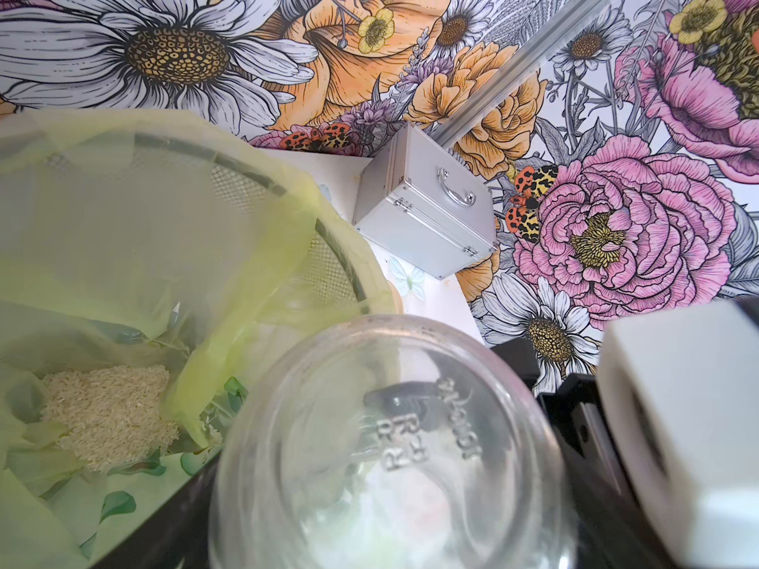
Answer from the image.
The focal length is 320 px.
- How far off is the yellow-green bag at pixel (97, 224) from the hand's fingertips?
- 0.201 m
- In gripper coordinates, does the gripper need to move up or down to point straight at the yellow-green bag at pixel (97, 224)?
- up
